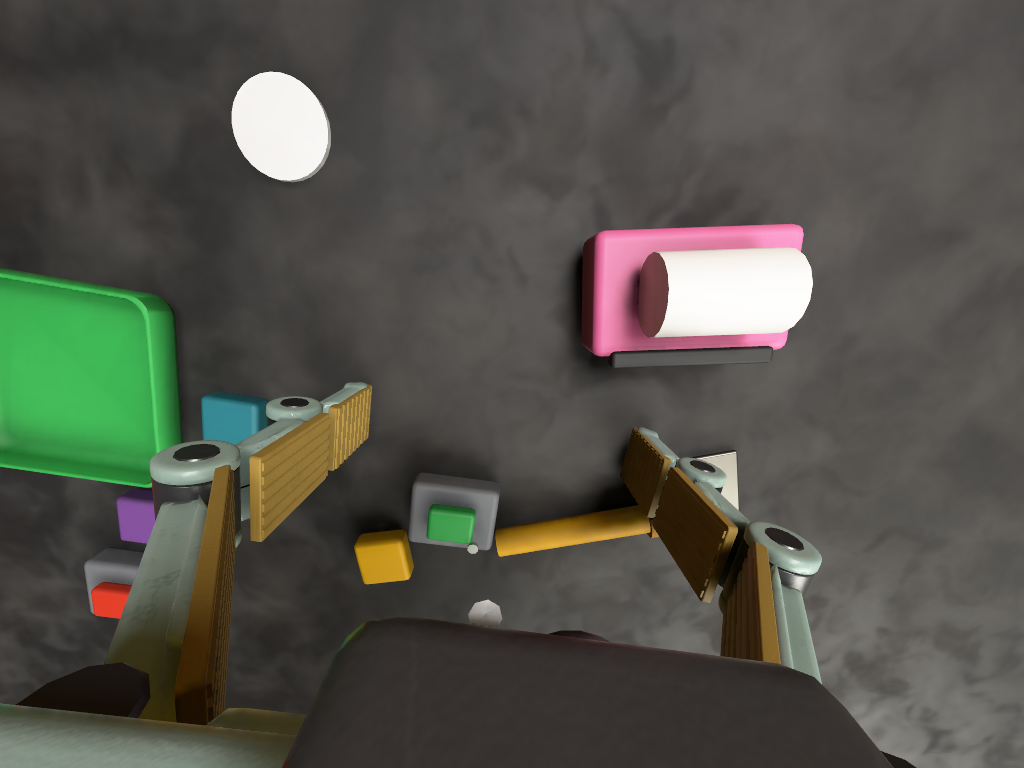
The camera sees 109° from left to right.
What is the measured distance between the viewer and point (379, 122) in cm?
17.1

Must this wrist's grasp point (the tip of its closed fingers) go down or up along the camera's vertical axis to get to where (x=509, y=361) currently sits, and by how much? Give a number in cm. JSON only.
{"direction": "up", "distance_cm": 4.3}

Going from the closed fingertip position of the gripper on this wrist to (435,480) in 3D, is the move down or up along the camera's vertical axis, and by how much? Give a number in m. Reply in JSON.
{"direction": "down", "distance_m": 0.025}

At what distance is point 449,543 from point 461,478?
0.04 metres

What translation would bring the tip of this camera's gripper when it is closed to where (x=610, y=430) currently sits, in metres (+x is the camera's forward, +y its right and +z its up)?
(0.010, 0.064, 0.003)

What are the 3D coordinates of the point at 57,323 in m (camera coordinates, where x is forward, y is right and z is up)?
(0.191, -0.239, 0.032)

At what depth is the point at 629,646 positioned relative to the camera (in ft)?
0.08

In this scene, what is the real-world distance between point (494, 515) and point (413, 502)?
4.7 centimetres

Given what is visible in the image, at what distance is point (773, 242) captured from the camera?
15.7 centimetres

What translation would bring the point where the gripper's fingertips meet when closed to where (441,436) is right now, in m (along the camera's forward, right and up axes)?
(0.010, -0.035, 0.000)

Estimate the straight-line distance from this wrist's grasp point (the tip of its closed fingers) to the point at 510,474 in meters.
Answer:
0.03

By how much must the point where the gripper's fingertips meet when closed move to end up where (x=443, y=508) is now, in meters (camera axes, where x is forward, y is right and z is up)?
(-0.002, -0.031, -0.039)

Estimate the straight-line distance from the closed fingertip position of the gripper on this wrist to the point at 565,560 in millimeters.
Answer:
99

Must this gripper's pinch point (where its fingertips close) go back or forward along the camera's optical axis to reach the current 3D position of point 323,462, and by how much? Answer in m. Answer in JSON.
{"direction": "back", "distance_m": 0.043}

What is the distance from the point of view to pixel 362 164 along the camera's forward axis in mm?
176

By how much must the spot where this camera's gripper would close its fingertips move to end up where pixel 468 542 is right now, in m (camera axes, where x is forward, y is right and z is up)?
(0.001, -0.018, -0.059)

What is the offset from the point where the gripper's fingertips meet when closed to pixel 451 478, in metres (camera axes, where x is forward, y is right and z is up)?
(0.011, -0.029, -0.025)

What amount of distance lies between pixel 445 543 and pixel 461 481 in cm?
3.8

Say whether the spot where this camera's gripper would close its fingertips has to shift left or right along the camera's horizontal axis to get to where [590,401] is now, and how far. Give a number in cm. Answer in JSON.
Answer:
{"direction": "right", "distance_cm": 5.1}

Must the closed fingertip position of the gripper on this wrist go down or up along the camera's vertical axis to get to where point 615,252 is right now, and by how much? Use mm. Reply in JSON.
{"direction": "up", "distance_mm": 87}
